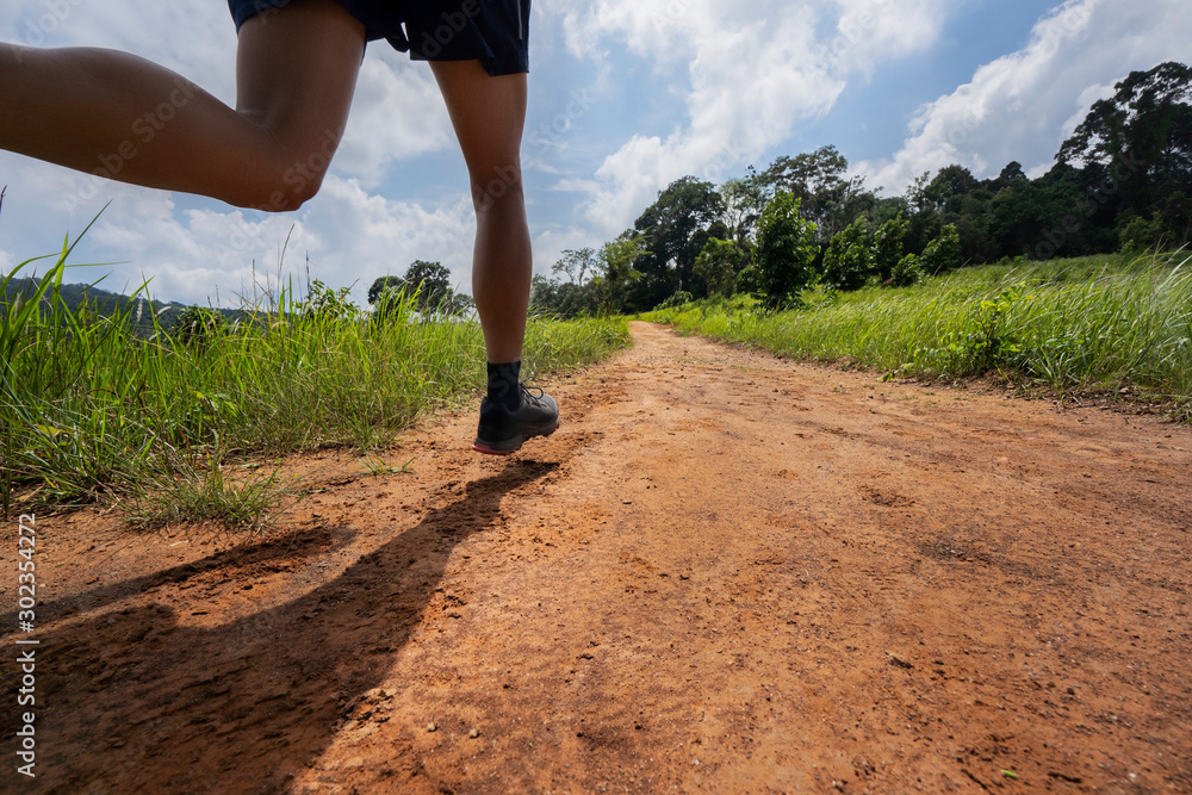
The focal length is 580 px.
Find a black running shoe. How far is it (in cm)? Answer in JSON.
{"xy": [515, 422], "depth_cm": 124.1}
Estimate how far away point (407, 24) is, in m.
1.015
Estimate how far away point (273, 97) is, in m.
0.830
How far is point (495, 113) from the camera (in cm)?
109.5
